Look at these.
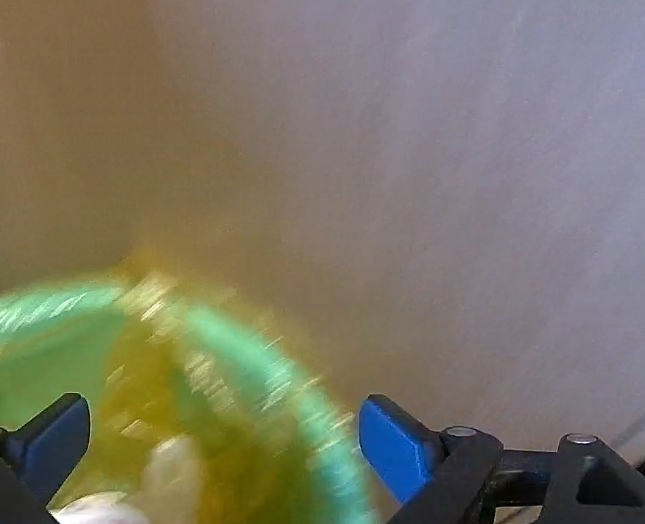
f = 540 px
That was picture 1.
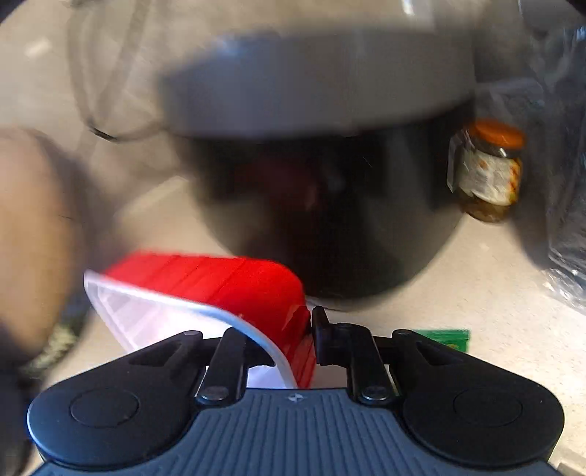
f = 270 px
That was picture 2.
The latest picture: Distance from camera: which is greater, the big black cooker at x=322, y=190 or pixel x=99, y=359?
Pixel x=99, y=359.
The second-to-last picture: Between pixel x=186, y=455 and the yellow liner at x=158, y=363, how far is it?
7.5 cm.
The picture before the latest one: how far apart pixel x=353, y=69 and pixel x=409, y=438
12.5 cm.
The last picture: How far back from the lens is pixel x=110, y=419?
3.7 cm.
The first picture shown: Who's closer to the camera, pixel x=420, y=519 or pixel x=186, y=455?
Pixel x=420, y=519.
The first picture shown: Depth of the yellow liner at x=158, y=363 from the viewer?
30.4 cm.
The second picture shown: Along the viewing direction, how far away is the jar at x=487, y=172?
23.7 cm.
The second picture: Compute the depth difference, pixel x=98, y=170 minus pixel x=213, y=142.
16.4 cm.
